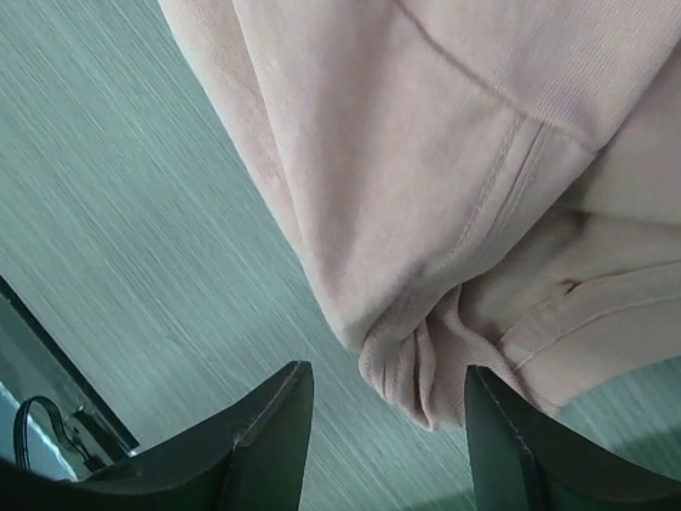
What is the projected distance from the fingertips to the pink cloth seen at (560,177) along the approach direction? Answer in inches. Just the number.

0.5

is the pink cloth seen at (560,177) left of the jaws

no

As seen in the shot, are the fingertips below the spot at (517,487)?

no

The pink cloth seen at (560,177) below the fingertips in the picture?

no

